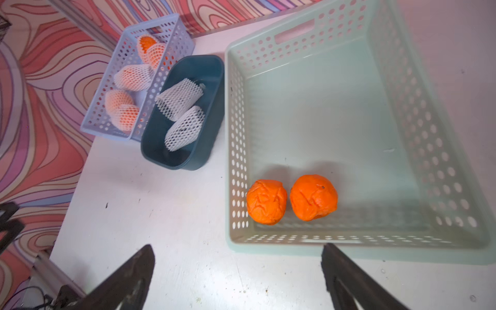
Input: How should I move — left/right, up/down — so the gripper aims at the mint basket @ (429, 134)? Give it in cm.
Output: 21.3 centimeters to the right, 2.0 centimeters up.
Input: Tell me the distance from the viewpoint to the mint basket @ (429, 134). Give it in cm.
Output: Roughly 19.6 centimeters.
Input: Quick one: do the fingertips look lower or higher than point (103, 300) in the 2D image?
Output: Higher.
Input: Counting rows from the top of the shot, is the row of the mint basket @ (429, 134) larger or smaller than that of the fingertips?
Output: Smaller.
